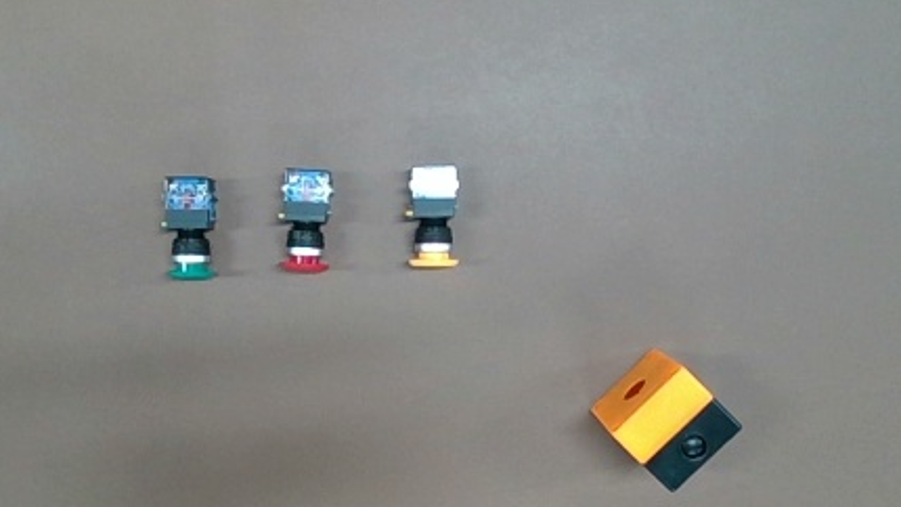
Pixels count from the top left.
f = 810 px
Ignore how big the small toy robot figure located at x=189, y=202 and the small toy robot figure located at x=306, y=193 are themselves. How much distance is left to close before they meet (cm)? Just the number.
4.9
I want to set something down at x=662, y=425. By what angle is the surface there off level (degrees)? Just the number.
5
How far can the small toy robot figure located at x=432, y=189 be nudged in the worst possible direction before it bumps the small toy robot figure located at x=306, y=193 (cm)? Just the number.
5.8
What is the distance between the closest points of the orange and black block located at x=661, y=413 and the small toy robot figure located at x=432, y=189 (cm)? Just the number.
15.6
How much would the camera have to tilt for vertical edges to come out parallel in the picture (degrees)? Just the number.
84
